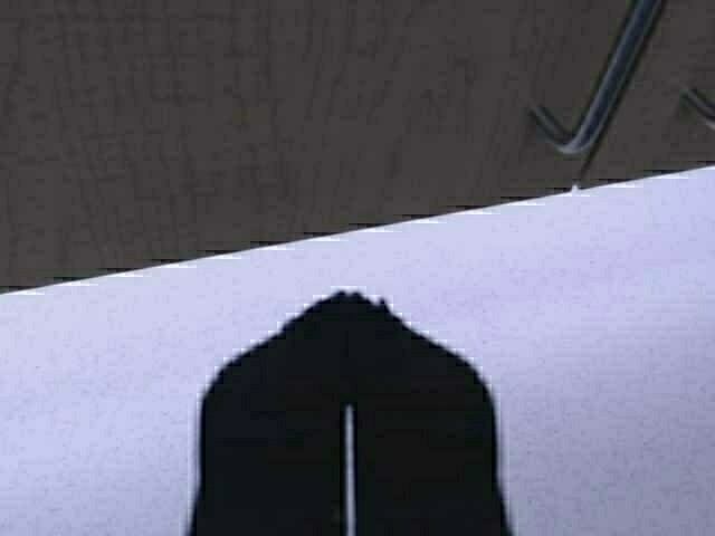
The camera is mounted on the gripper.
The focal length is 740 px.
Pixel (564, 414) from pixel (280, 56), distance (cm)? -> 45.8
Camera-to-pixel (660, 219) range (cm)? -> 76.8
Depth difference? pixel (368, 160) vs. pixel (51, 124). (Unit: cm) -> 5.3
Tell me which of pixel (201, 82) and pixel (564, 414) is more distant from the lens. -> pixel (564, 414)
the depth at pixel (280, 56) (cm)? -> 21.0
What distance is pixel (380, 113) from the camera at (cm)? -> 23.7
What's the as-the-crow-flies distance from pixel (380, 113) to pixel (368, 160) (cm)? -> 1.9
